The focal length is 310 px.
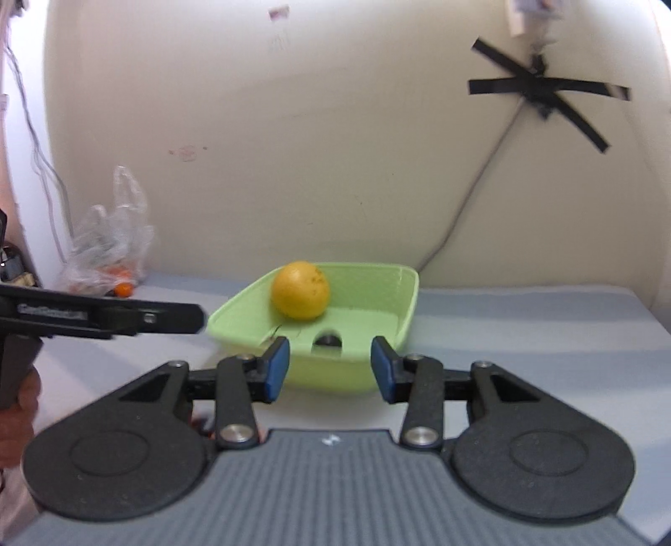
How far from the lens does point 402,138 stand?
0.342 m

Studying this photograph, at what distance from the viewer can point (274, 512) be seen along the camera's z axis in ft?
0.117

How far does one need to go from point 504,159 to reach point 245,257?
0.403 m

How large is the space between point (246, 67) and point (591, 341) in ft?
1.757

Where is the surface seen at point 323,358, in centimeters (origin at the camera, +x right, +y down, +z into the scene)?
(-0.4, 6.1, 20.9)

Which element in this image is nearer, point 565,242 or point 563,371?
point 563,371

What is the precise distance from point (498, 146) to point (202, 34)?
451 millimetres

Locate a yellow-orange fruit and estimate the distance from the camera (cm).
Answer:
(300,289), 32.6 cm

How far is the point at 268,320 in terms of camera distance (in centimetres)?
34.0

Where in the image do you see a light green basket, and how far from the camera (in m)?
(377, 279), 0.350 m

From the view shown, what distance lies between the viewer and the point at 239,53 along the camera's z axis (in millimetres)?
350

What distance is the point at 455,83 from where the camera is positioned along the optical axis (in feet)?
0.956

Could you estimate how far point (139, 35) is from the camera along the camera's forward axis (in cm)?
37.2

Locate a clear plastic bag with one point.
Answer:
(109, 248)

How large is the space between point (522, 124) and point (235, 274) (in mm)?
481

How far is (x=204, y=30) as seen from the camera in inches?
13.57

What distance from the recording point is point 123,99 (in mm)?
438

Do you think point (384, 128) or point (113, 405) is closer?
point (113, 405)

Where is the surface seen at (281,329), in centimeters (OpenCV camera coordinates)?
(-5.4, 6.6, 34.2)

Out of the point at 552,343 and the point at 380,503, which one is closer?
the point at 380,503
